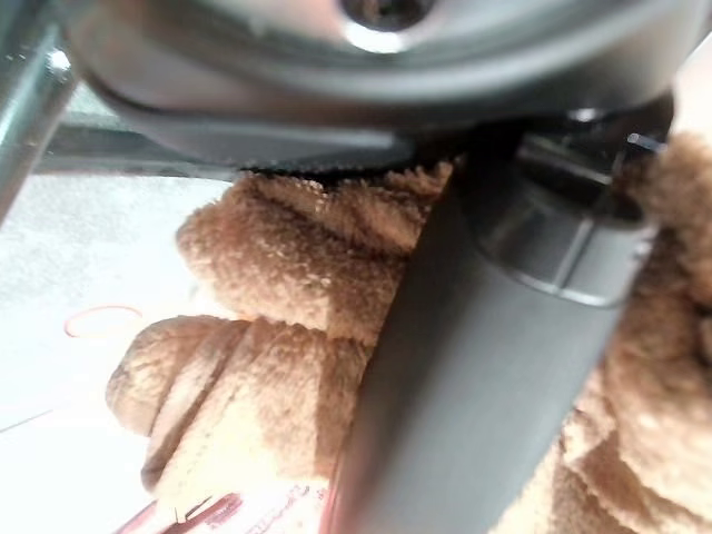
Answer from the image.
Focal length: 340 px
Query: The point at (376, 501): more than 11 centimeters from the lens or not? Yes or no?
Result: No
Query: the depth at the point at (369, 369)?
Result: 7.7 centimeters
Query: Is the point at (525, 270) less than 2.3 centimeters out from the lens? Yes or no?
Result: No
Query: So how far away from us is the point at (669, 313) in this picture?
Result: 6.8 centimeters
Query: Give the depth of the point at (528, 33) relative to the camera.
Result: 4.4 centimeters
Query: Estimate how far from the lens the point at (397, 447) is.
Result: 6.9 centimeters
